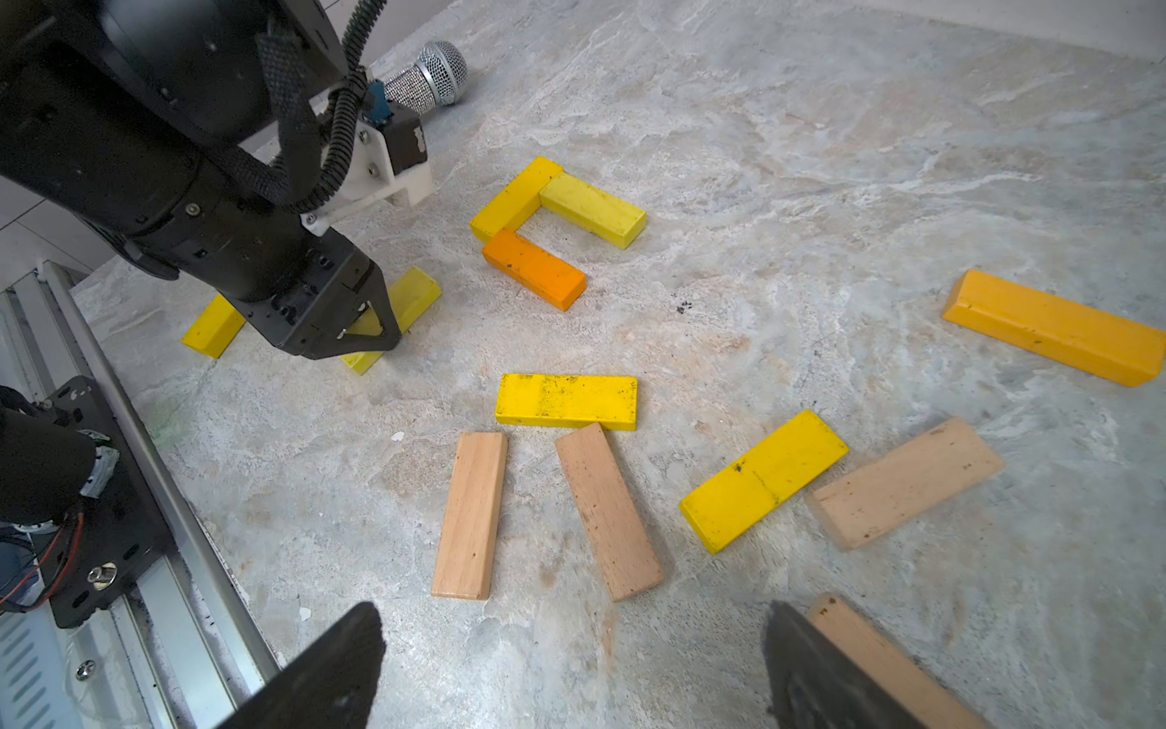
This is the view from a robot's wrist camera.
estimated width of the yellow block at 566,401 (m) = 0.032
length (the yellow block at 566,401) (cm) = 9.1
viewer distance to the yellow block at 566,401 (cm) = 26.2
